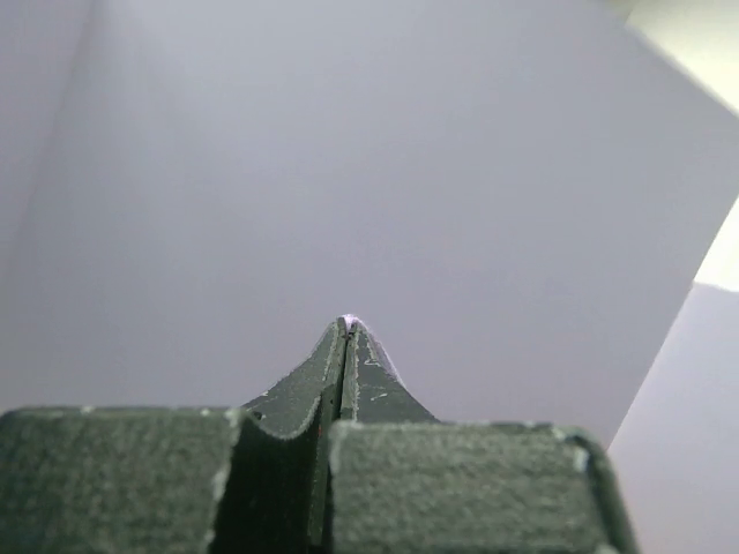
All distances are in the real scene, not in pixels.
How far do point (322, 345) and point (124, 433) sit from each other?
0.088 m

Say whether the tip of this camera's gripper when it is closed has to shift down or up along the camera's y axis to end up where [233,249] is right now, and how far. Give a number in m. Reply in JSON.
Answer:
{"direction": "up", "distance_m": 0.065}

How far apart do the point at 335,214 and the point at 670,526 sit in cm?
86.7

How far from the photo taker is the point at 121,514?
30 mm

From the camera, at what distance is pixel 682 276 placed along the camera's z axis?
0.934 metres

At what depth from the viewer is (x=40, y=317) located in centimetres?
67.3

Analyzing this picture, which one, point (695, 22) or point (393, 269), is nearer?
point (393, 269)

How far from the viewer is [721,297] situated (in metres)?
0.909

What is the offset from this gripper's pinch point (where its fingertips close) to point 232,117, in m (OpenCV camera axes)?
(-0.189, -0.252, 0.499)

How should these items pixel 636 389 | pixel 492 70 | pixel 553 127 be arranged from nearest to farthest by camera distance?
1. pixel 492 70
2. pixel 553 127
3. pixel 636 389

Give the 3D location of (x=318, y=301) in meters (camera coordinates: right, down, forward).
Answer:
(-0.084, 0.037, 0.764)

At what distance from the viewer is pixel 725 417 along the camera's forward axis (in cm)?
83.6

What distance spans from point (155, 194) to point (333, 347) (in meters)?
0.640

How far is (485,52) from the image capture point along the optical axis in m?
0.698

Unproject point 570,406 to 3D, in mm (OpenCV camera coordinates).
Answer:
(435, 272, 962)

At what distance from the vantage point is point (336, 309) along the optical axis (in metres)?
0.776

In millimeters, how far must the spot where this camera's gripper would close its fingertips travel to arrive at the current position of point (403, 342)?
684

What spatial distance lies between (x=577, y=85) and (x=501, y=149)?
0.548ft

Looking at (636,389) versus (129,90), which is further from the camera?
(636,389)

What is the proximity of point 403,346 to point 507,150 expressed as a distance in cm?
38.5

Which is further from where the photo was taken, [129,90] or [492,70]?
[492,70]

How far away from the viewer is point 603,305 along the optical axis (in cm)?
90.5

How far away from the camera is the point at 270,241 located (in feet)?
2.358

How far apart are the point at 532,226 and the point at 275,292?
470mm

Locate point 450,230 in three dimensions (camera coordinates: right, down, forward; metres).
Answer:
(0.143, -0.085, 0.778)

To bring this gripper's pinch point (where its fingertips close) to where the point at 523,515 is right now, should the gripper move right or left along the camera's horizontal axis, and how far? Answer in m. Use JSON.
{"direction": "right", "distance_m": 0.016}

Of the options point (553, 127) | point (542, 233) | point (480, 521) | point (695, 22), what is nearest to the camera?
point (480, 521)
